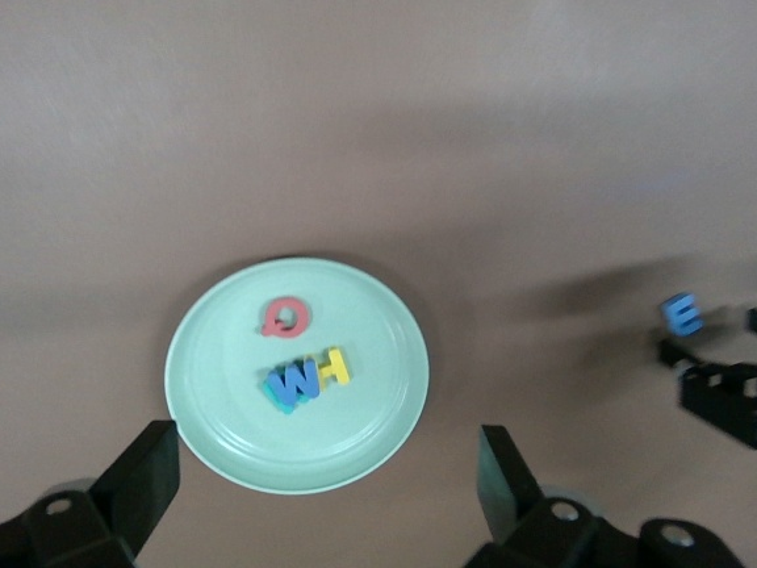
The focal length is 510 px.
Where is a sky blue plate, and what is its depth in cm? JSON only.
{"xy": [341, 435], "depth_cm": 42.8}
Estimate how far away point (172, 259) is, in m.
0.376
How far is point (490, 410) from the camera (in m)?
0.450
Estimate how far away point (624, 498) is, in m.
0.499
